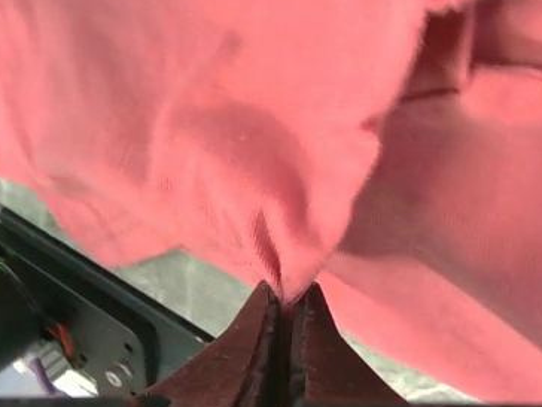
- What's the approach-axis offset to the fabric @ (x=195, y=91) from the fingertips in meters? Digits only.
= 0.054
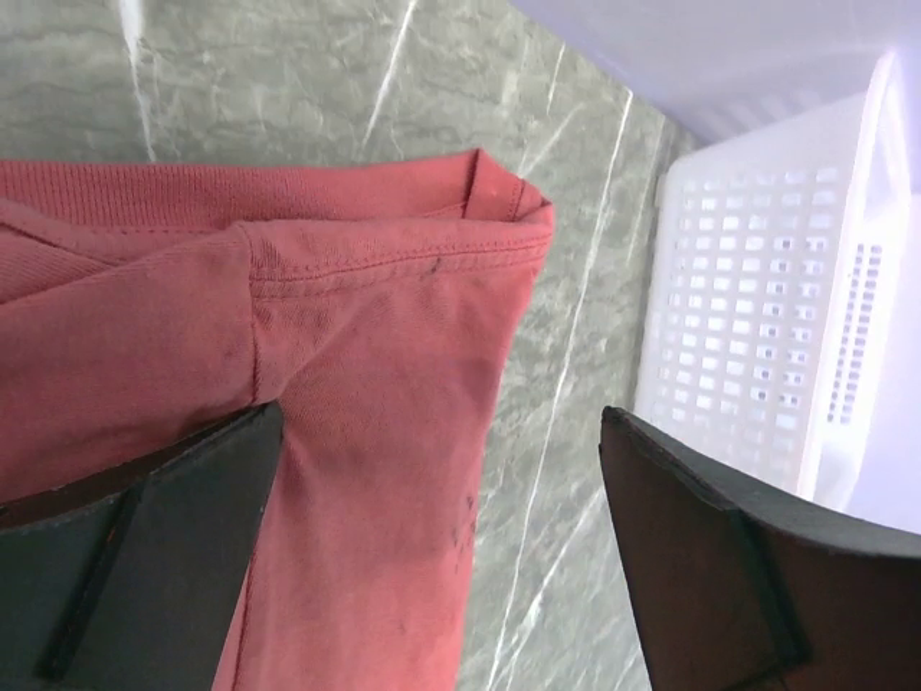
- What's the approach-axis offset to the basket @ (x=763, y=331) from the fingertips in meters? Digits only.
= 0.097
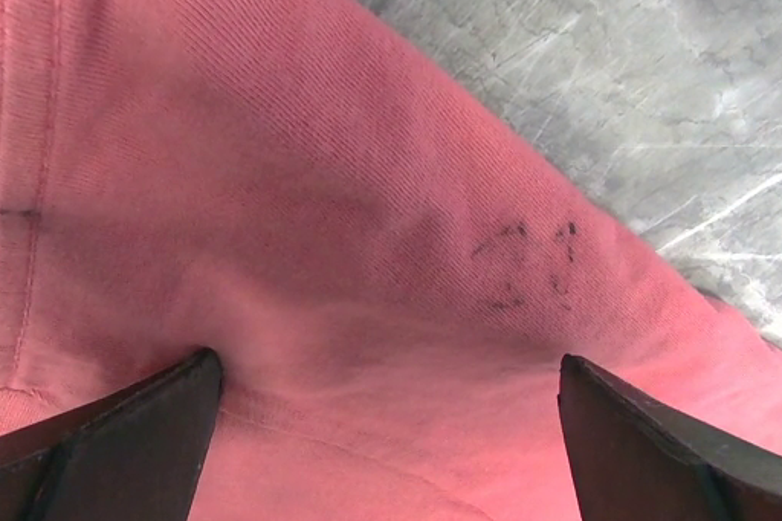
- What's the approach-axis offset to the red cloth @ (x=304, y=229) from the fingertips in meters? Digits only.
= 0.007
